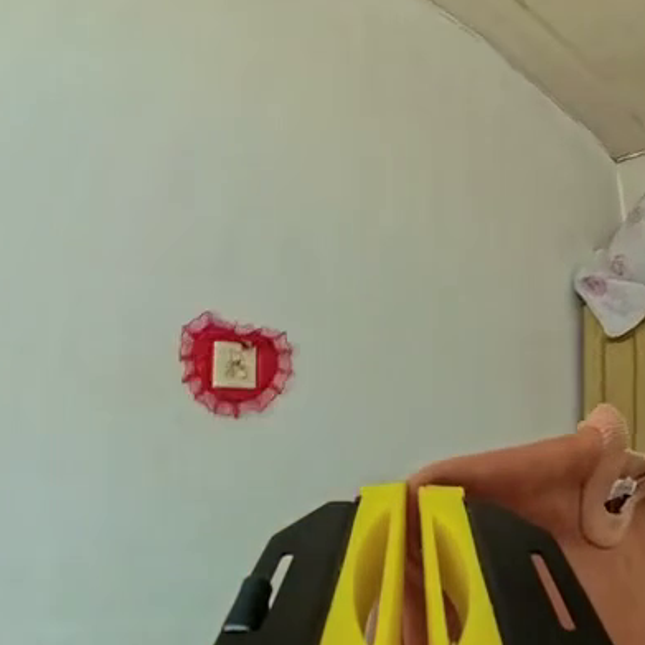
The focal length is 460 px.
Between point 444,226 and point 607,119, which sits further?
point 607,119

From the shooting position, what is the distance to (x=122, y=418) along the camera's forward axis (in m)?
1.164

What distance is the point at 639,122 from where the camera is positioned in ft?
8.432

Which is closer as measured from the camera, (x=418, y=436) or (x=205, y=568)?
(x=205, y=568)

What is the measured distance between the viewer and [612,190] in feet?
9.017

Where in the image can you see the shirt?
(621, 621)

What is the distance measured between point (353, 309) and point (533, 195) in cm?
130.7

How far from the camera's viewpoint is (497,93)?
7.521ft

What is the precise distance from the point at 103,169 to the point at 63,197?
136mm

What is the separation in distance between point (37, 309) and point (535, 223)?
2094mm

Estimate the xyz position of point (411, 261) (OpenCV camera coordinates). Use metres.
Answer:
(0.321, -0.235, 1.752)

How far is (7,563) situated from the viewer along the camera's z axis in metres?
0.922

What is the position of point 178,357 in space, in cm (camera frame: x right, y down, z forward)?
(-39.3, 7.7, 127.8)

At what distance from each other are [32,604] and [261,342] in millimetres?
950

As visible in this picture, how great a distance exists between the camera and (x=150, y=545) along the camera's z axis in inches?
42.96

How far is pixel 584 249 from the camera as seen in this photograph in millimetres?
2390

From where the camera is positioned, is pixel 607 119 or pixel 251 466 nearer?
pixel 251 466

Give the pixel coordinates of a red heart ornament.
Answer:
(235,363)

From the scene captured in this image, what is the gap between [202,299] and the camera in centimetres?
135.1
